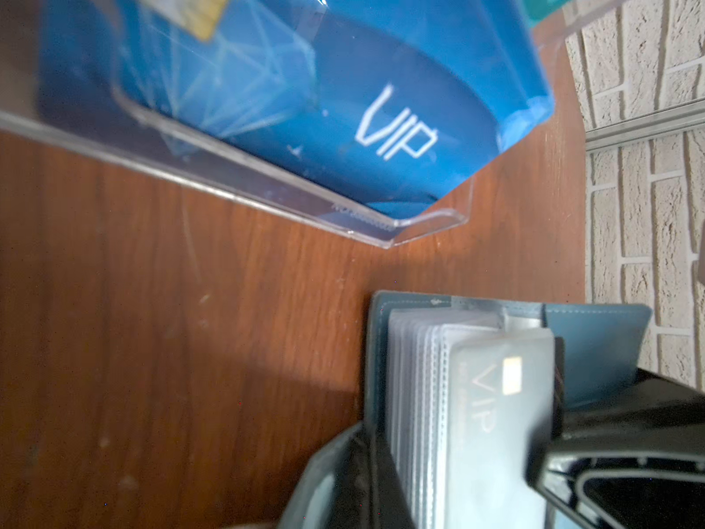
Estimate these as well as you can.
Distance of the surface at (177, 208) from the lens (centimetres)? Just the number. 6.4
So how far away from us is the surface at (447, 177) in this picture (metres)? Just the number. 0.085
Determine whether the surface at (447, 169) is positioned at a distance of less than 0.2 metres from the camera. Yes.
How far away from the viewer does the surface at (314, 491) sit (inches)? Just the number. 3.0
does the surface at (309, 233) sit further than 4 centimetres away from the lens Yes.
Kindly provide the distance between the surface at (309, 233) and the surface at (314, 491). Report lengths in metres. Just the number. 0.065
